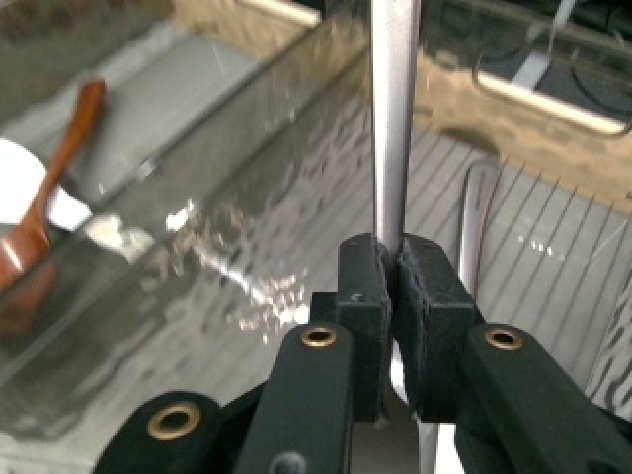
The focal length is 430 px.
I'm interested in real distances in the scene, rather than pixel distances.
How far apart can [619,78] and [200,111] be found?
0.232 meters

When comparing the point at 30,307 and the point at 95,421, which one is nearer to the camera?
the point at 30,307

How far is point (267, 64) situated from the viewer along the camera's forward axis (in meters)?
0.182

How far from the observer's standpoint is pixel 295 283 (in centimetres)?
20.8

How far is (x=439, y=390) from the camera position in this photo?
3.00 inches

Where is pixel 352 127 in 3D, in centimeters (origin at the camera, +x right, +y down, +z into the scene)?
(1.9, -5.5, 21.5)

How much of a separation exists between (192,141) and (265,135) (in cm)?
4.7

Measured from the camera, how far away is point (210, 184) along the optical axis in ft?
0.615

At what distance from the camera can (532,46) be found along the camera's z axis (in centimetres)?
20.4

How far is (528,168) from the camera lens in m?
0.240

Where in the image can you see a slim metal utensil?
(394, 129)

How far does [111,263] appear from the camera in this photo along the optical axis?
0.524ft

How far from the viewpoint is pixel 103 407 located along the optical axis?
183 millimetres

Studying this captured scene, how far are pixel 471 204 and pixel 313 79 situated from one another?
104mm

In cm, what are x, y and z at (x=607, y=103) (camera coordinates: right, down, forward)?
(14.2, -6.5, 19.9)

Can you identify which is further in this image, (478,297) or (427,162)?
(427,162)

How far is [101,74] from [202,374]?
22.9 centimetres
